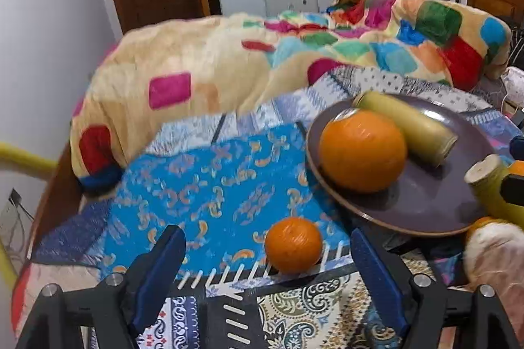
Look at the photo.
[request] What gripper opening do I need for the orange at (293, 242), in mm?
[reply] I'd say 35 mm.
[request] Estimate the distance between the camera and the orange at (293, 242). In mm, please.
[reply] That's 142 mm.
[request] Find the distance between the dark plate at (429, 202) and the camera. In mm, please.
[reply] The depth is 168 mm.
